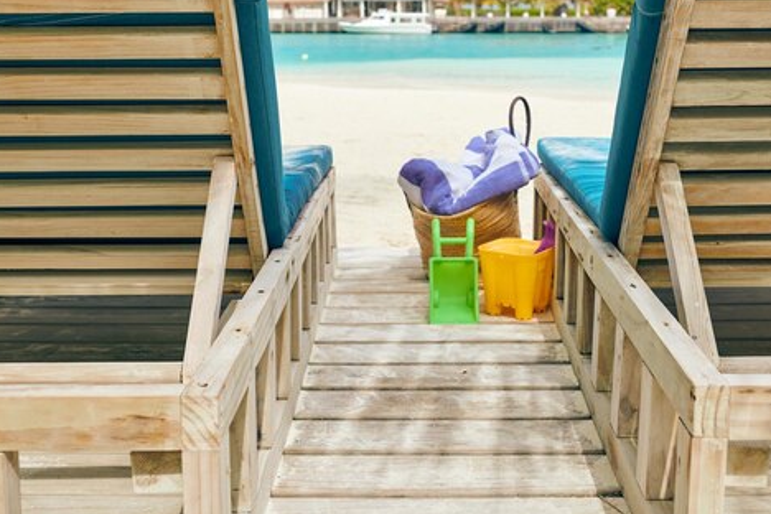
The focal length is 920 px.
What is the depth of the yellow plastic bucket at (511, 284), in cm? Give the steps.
Endpoints: (517, 238), (517, 319)
Actual span ≈ 30.0 cm
Span in the image = 319 − 238 = 81 px
Depth = focal length × actual span / span in the image = 920 × 30.0 / 81 = 340.7 cm
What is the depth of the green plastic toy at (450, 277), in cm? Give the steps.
Endpoints: (468, 218), (468, 324)
Actual span ≈ 40.1 cm
Span in the image = 324 − 218 = 106 px
Depth = focal length × actual span / span in the image = 920 × 40.1 / 106 = 348.0 cm
